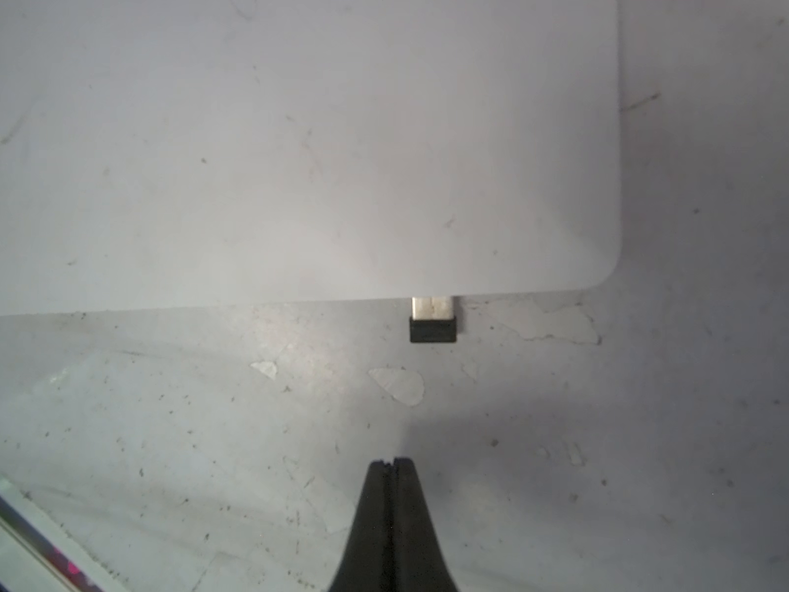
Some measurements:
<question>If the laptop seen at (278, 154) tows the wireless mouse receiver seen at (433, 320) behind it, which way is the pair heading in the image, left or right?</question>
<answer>left</answer>
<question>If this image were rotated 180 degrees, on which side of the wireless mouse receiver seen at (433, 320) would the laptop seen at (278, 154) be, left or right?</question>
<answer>right</answer>
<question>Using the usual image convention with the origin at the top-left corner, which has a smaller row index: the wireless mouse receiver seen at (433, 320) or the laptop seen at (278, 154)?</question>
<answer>the laptop</answer>
